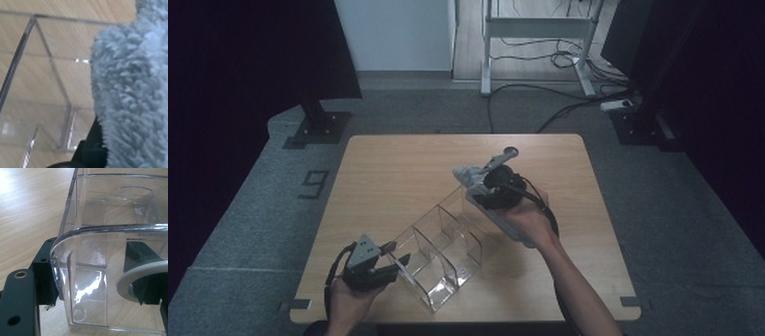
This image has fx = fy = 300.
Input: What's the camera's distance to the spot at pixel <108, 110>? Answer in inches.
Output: 2.8 in
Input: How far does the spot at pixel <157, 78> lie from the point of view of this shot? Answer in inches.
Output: 2.6 in
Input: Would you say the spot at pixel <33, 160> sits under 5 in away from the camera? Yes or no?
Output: no
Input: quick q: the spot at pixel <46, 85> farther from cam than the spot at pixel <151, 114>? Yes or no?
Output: yes
